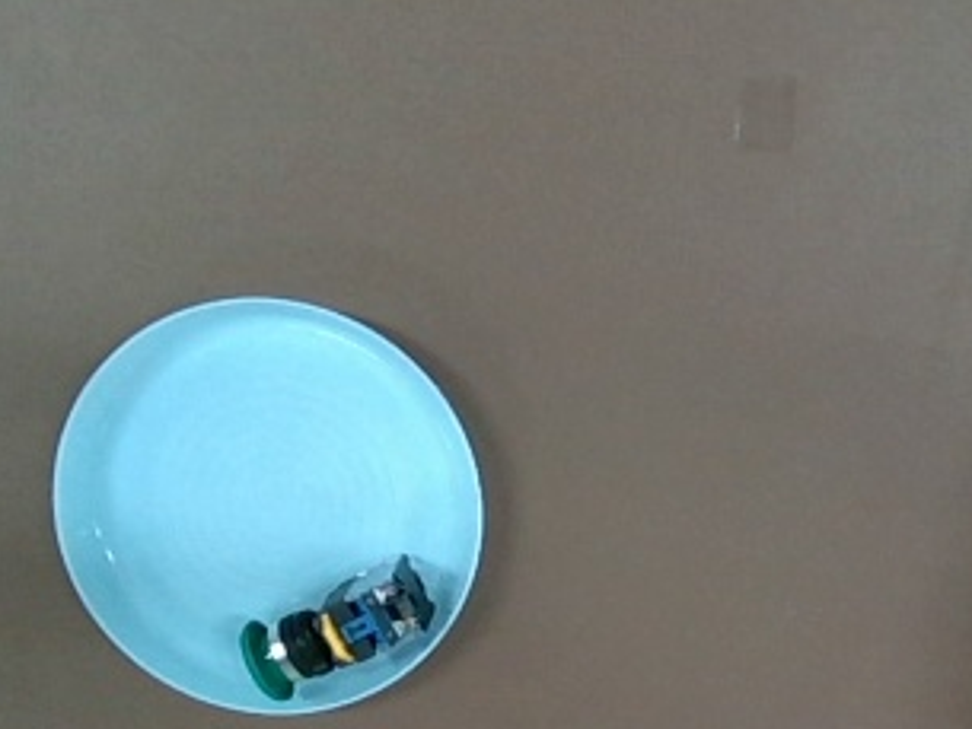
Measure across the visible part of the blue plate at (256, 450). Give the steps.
Physical span ≈ 18.6 cm
Edge pixels: (55, 507), (482, 507)
Span in pixels = 482 - 55 = 427 px
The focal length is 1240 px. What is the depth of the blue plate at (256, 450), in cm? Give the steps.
Distance from the camera = focal length × physical span / span in pixels = 1240 × 18.6 / 427 = 54.0 cm
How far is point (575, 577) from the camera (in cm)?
56.1
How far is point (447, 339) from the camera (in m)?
0.539
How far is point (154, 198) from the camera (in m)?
0.525
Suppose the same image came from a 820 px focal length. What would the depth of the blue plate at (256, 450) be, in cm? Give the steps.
Distance from the camera = focal length × physical span / span in pixels = 820 × 18.6 / 427 = 35.7 cm
